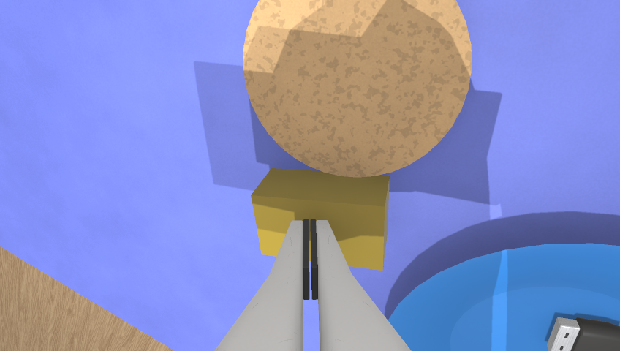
For this image, is the block near 329,202 less than 8 cm away from the camera? Yes or no? Answer: No.
If I'm looking through this camera, how far away is the plug near 583,336? Answer: 16.3 cm.
For this image, determine the depth of point 382,188. Answer: 15.5 cm.
How far back from the lens is point 58,79? Answer: 18.9 cm.
Depth reading at point 526,140? Answer: 14.1 cm.
What's the camera depth reading for the coaster near 357,79? Answer: 14.3 cm.
Compare the depth of point 2,80 and point 131,339. Which is farther? Answer: Point 131,339.
